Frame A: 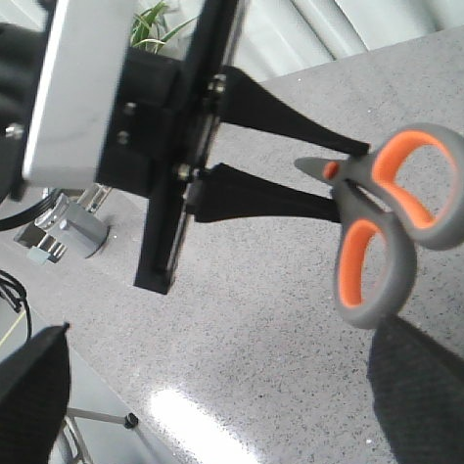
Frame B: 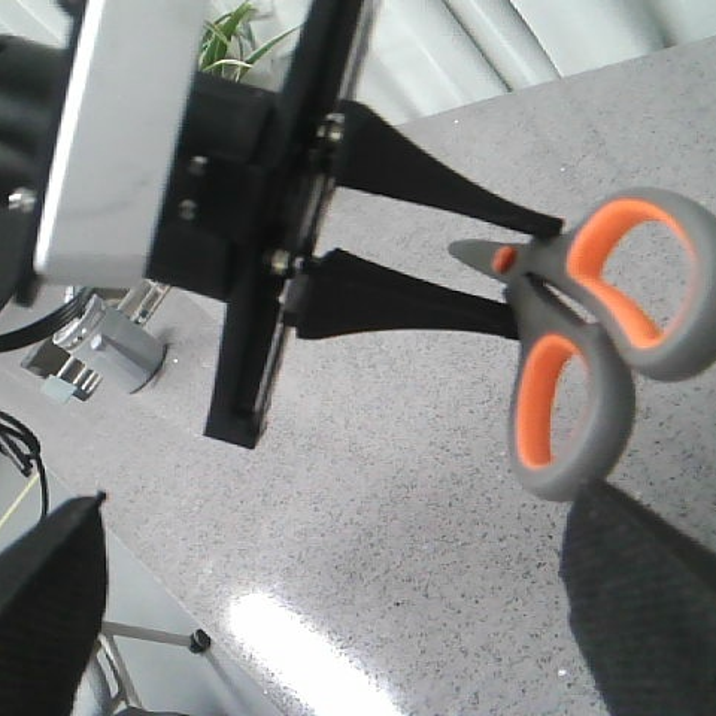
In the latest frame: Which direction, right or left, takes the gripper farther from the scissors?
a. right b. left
b.
